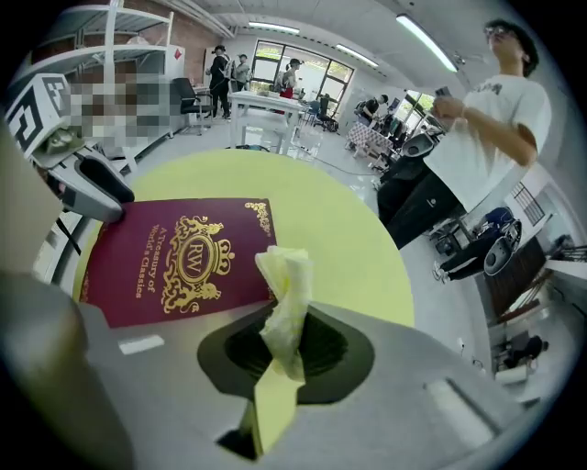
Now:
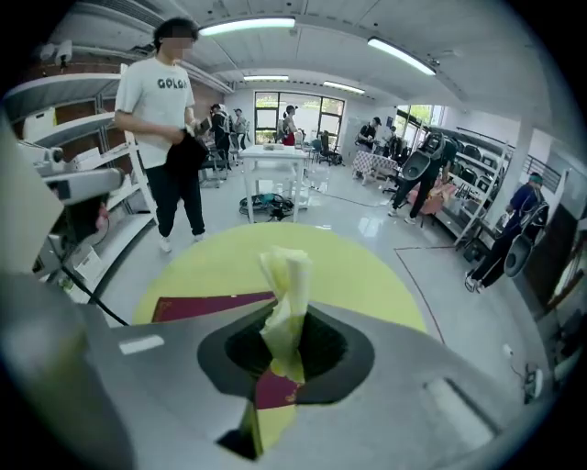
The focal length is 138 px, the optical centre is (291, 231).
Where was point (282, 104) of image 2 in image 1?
[286, 58]
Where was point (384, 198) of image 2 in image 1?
[372, 175]
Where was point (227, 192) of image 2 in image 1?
[211, 140]
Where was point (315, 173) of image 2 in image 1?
[307, 136]
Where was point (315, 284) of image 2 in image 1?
[298, 210]
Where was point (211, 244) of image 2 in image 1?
[184, 162]
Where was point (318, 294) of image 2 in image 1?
[301, 220]
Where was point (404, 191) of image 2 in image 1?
[393, 171]
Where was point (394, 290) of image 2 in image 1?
[380, 236]
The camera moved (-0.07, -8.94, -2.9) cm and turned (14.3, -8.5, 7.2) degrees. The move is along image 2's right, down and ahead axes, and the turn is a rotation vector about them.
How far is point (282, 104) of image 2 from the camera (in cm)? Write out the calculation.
Same point in image 1: (286, 58)
Lens distortion: too large to triangulate
Estimated depth ≈ 380.9 cm
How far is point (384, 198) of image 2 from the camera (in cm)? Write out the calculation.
Same point in image 1: (372, 175)
Lens distortion: too large to triangulate
Estimated depth ≈ 248.5 cm
